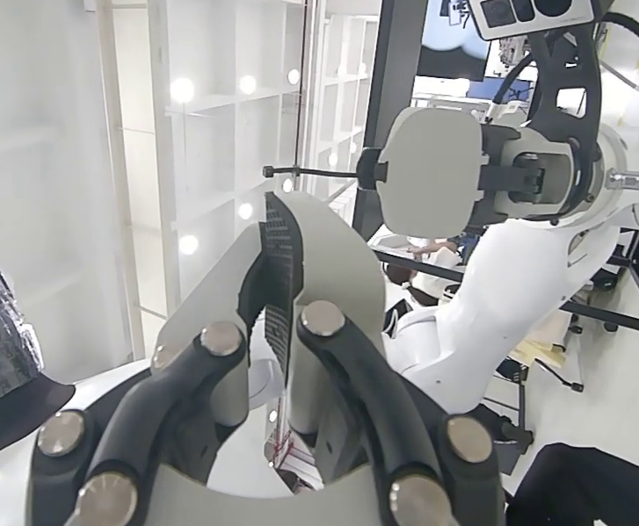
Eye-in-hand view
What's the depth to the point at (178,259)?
396.3 cm
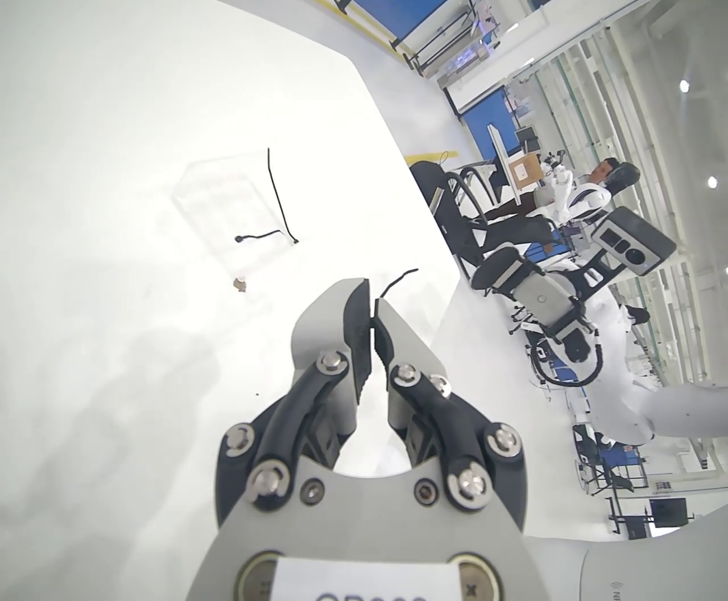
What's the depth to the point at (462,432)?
7.1 cm
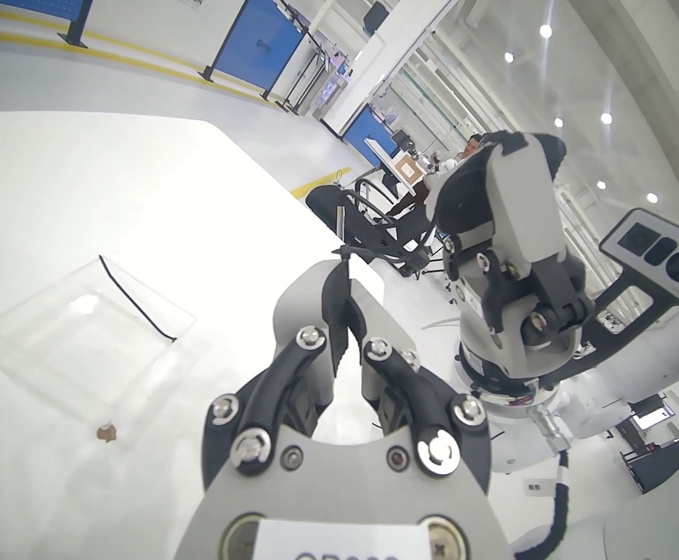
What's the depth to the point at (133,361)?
20.5 cm
